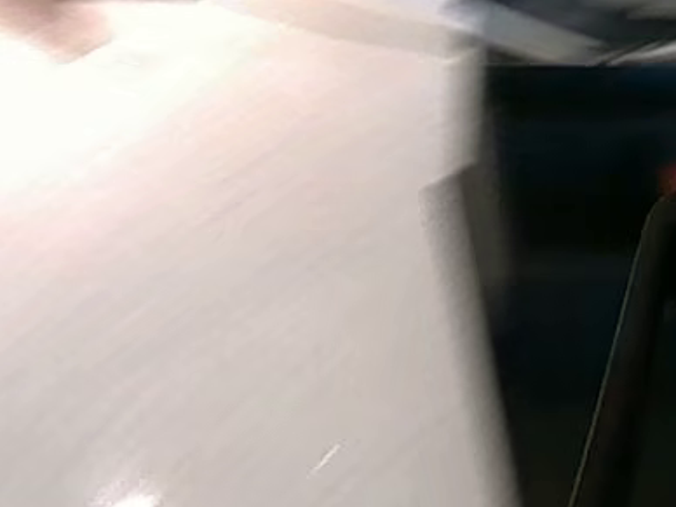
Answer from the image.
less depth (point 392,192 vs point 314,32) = point 392,192
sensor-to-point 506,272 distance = 40.8 centimetres
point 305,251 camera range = 51.7 centimetres
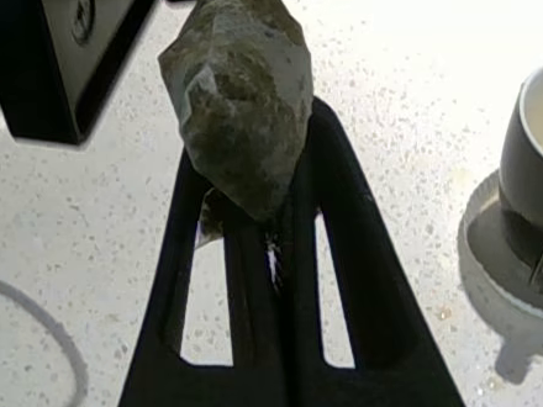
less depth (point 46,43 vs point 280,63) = point 280,63
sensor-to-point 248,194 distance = 10.2 centimetres
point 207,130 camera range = 9.4 centimetres
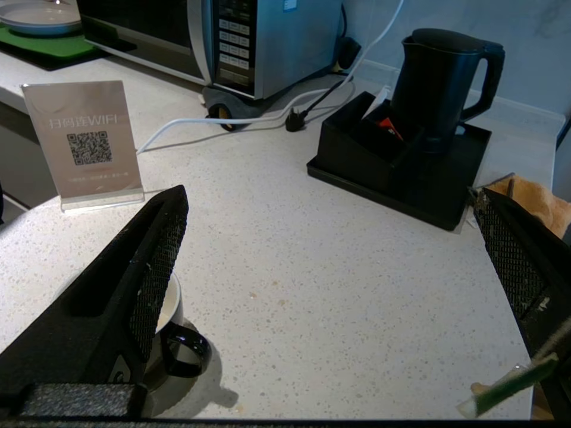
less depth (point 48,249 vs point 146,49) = point 48,249
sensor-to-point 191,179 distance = 55.8 centimetres
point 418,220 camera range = 53.6 centimetres
